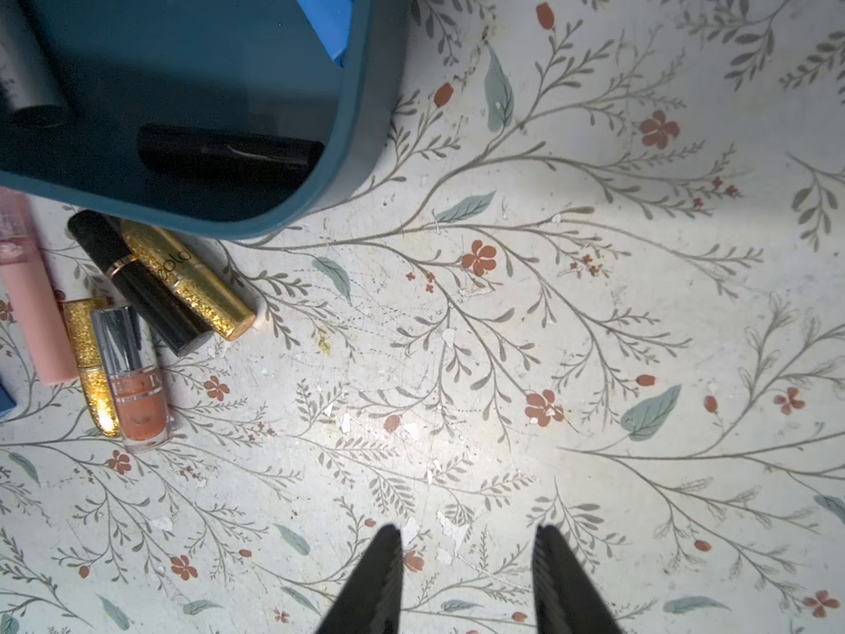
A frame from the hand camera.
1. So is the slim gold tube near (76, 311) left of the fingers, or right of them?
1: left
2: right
1
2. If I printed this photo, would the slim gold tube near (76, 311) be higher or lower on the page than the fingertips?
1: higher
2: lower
1
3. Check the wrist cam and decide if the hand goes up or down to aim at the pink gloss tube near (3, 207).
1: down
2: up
2
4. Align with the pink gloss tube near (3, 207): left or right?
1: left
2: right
1
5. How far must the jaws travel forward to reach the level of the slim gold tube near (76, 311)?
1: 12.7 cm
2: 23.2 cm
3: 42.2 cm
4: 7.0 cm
1
